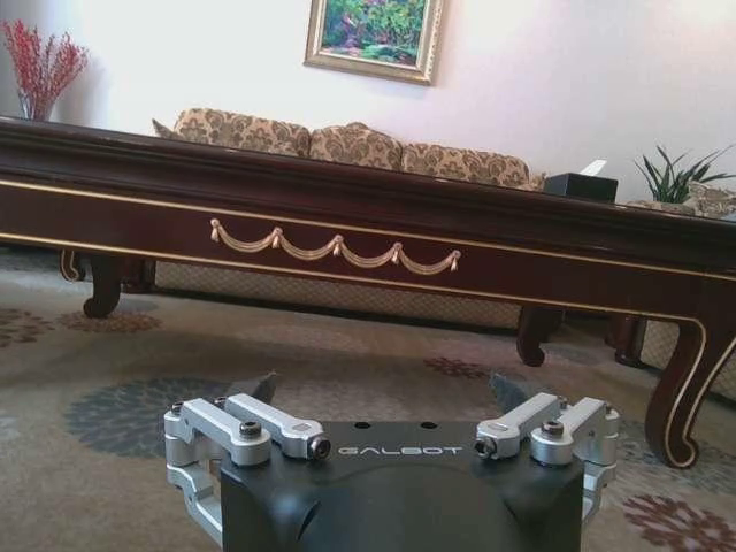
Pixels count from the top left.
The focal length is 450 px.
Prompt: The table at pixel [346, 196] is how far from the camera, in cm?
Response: Its depth is about 80.2 centimetres.

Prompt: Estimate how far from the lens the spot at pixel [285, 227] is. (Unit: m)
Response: 0.811 metres from the camera.

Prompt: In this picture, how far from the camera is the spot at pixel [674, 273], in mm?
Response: That's 871 millimetres.

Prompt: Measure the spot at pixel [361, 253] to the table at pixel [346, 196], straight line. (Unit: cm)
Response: Roughly 10.8 centimetres in a straight line.

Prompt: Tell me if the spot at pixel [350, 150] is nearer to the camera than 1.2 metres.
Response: no

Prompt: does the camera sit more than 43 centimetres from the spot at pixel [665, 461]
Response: yes

